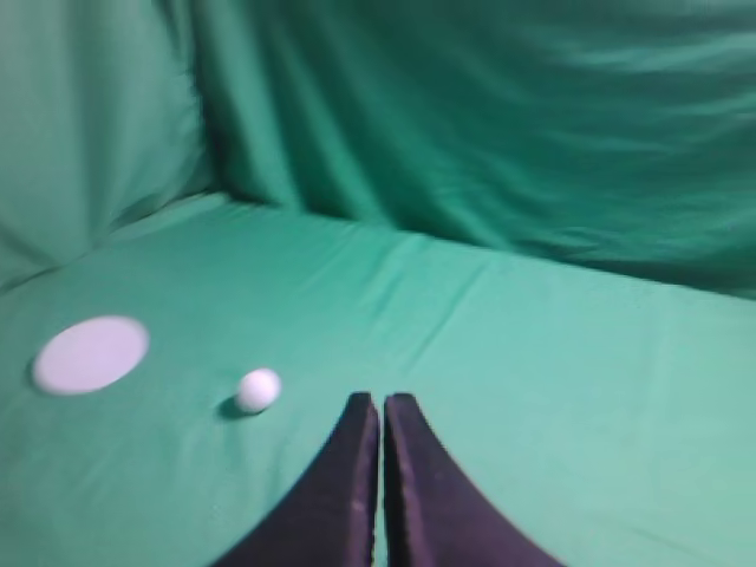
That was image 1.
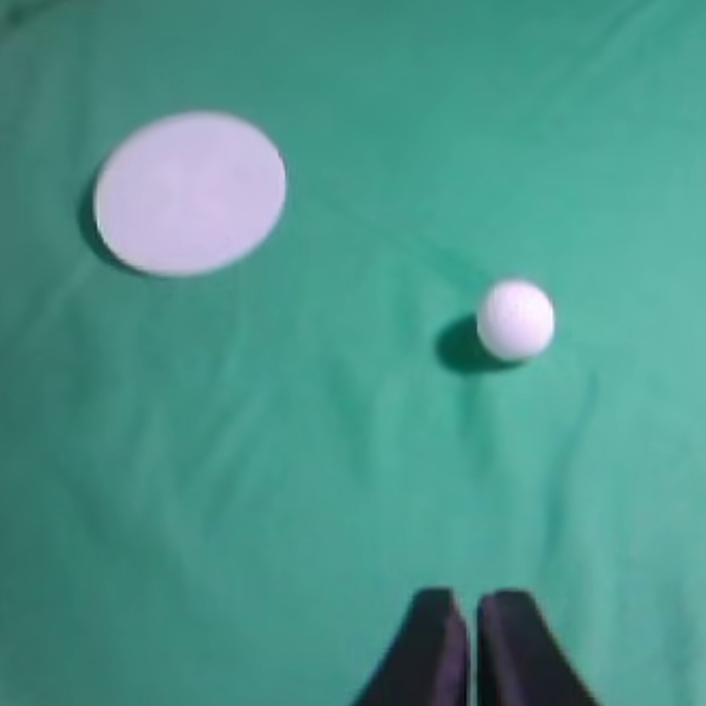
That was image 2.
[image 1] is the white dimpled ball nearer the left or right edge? left
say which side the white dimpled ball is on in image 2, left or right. right
